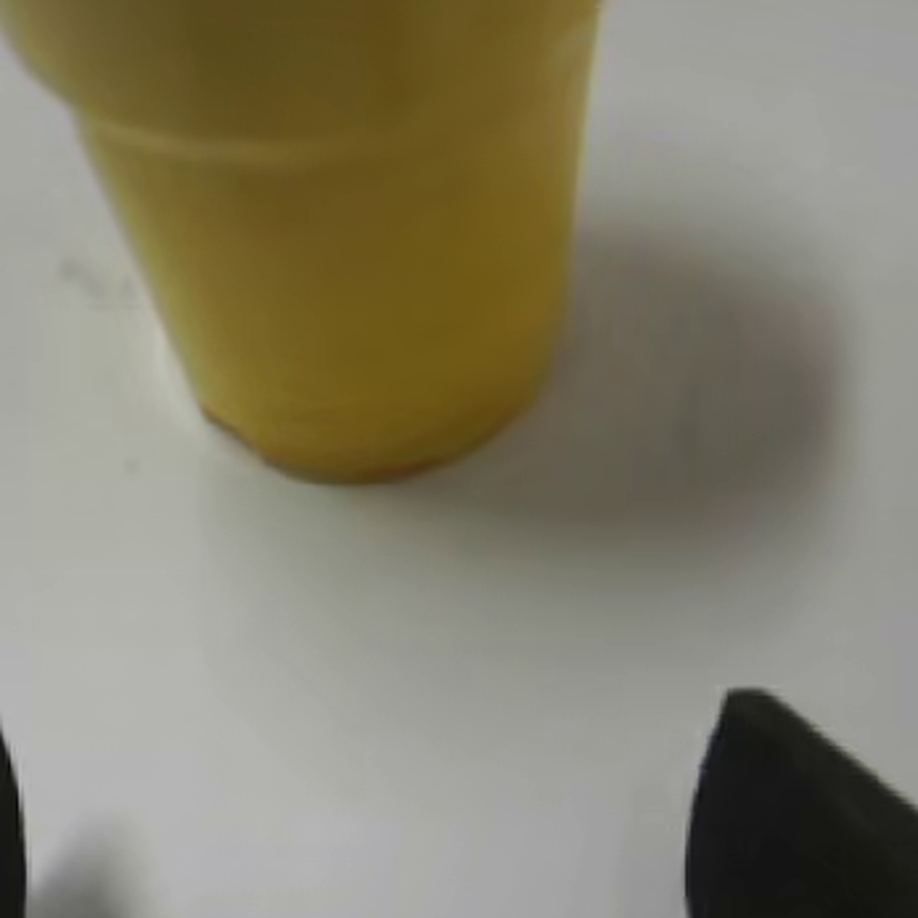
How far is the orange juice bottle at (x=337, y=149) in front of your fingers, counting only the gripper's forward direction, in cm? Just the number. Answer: 0.5
